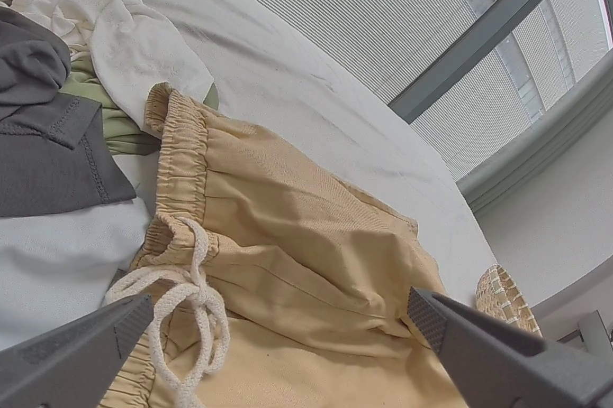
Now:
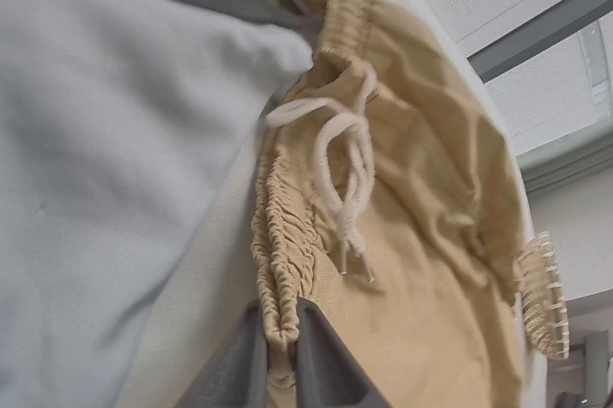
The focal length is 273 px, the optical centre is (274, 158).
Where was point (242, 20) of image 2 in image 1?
[66, 214]
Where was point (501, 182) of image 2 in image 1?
[405, 273]
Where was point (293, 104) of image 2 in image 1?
[130, 278]
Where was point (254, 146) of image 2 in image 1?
hidden
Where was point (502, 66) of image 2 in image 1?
[428, 99]
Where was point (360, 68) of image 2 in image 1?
[188, 237]
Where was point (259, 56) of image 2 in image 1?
[81, 253]
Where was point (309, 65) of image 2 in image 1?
[141, 239]
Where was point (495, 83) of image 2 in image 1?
[424, 117]
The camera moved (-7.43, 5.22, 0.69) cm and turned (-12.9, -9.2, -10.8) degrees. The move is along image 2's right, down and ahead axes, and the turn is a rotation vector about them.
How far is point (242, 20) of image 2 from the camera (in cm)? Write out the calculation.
Same point in image 1: (66, 214)
Lens distortion: too large to triangulate
Estimated depth ~ 13.2 cm
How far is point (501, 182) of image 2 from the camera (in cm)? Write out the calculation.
Same point in image 1: (405, 273)
Lens distortion: too large to triangulate
Estimated depth ~ 20.0 cm
